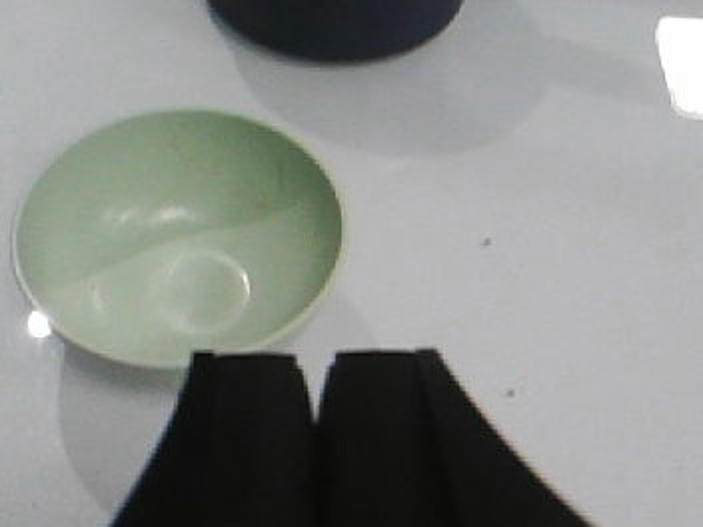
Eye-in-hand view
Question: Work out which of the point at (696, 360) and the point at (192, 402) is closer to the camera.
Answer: The point at (192, 402)

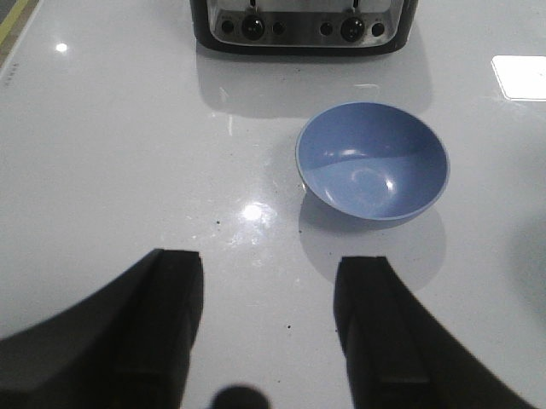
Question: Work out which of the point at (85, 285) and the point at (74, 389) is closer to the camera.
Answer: The point at (74, 389)

